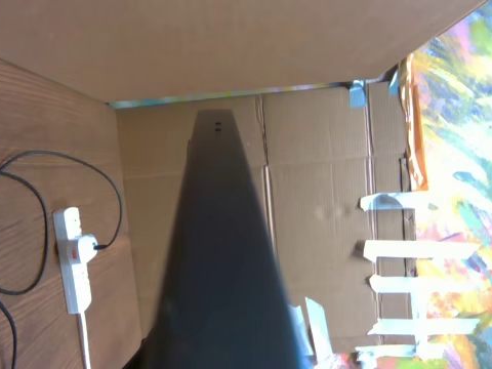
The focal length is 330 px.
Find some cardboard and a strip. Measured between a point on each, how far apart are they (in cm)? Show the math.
Cardboard: pixel (128, 50), depth ≈ 54.3 cm
Strip: pixel (379, 249), depth ≈ 95.7 cm
Gap across the image ≈ 73.8 cm
Depth gap = 95.7 - 54.3 = 41.4 cm
Total distance = √(gap across the image² + depth gap²) = √(73.8² + 41.4²) = 84.6 cm
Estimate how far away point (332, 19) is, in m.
0.50
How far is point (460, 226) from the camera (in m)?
0.94
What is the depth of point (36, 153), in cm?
58.6
